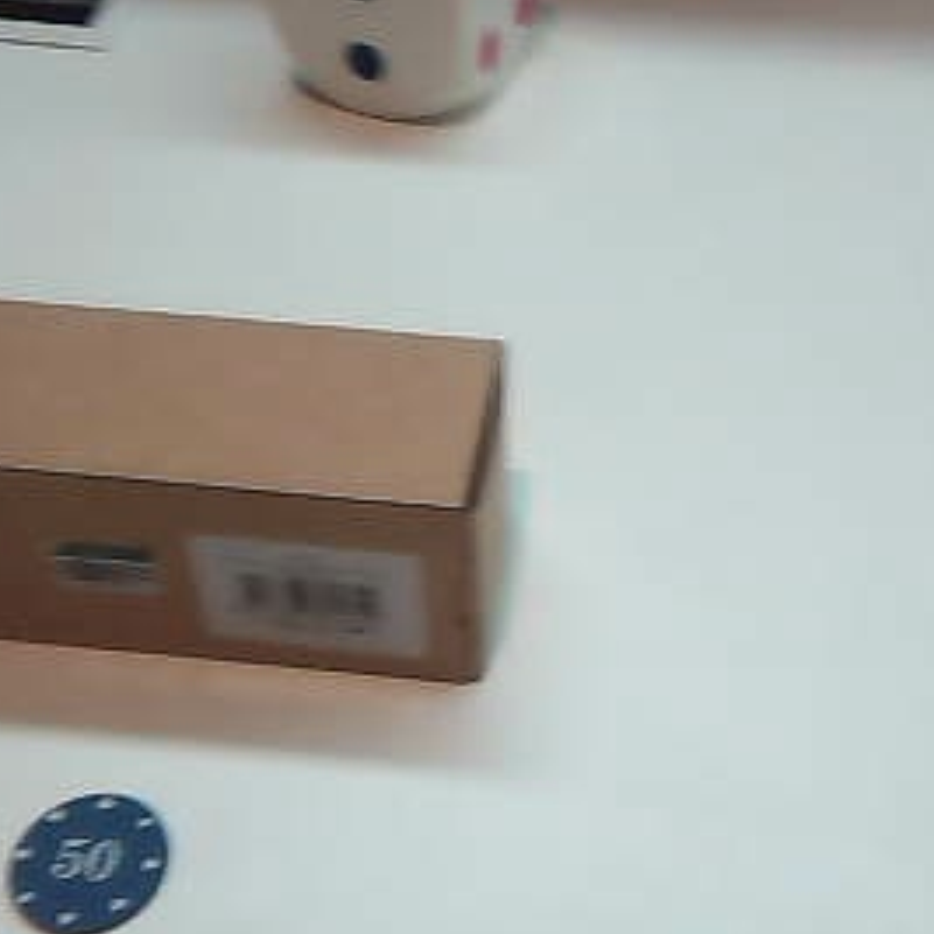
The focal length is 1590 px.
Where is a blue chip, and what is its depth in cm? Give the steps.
Location: (89, 869)
Opposite edges: (12, 865), (166, 865)
Size in pixels = 166 - 12 = 154 px
Physical size ≈ 3.8 cm
Depth = focal length · physical size / size in pixels = 1590 · 3.8 / 154 = 39.2 cm
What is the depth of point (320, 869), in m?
0.391
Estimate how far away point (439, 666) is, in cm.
42.4
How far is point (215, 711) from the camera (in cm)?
42.3
